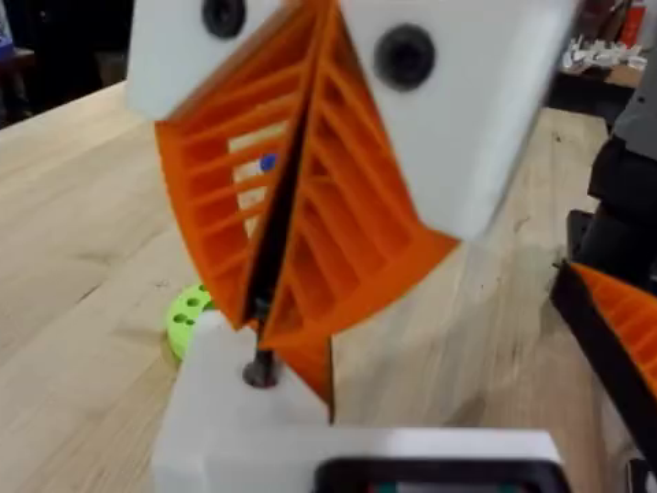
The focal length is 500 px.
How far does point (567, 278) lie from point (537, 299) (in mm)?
260

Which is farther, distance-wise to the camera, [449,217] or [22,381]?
[22,381]

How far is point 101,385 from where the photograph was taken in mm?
332

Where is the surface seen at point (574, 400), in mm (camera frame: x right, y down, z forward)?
(176, 110, 357)

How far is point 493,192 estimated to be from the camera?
9.4 centimetres

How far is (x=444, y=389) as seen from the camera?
354 mm

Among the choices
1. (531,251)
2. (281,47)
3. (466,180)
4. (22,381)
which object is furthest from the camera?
(531,251)

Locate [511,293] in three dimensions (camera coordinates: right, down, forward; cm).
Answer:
(16.6, 4.3, 45.2)

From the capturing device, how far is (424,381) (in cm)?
35.9

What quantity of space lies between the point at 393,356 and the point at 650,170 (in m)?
0.260

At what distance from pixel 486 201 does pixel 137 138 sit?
639 mm

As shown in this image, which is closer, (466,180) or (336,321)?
(466,180)

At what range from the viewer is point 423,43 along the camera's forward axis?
8.9 cm

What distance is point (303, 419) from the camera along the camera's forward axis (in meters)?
0.145

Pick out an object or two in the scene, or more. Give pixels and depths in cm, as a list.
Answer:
- screw (258, 369): 15.7 cm

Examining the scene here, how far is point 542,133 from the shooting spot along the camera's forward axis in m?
0.790

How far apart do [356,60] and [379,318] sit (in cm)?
32.5

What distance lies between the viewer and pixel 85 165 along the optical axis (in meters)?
0.582
